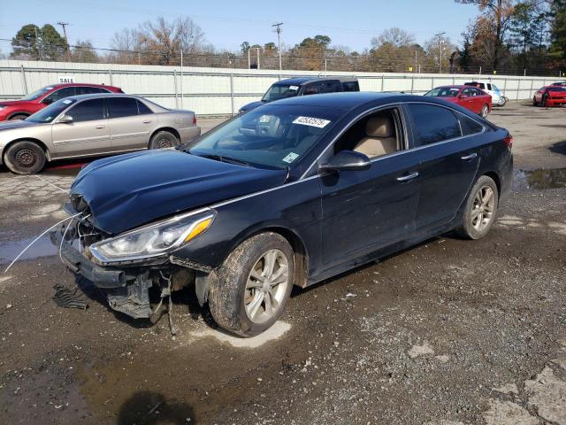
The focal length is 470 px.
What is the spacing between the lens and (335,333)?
3.44m

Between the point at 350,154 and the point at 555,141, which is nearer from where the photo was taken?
the point at 350,154

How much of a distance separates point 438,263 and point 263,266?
2.23 m

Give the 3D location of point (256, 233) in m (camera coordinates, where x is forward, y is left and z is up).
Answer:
(3.25, 0.18, -0.14)

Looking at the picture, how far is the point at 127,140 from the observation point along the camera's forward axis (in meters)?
10.3

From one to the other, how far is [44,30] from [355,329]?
2942 inches

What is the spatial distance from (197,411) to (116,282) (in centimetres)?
91

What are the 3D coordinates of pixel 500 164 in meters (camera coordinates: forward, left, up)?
(5.34, -2.48, 0.55)

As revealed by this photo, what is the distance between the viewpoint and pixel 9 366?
120 inches

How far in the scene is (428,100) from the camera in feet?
15.5

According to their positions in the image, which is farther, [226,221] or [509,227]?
[509,227]

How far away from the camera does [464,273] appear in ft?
14.9

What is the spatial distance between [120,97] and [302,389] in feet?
29.9

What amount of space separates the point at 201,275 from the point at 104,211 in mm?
766

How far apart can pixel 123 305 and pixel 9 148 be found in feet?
25.2

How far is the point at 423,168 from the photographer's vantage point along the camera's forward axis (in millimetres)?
4316

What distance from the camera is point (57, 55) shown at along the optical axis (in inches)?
1217

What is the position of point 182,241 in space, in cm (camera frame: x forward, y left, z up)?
(291, 63, -18)

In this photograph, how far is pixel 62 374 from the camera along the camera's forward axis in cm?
297

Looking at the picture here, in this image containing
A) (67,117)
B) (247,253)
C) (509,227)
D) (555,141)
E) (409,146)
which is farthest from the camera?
(555,141)

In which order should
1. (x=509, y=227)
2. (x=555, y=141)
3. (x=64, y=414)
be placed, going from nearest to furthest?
(x=64, y=414), (x=509, y=227), (x=555, y=141)

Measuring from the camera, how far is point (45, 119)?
955 centimetres

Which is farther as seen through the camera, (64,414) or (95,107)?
(95,107)
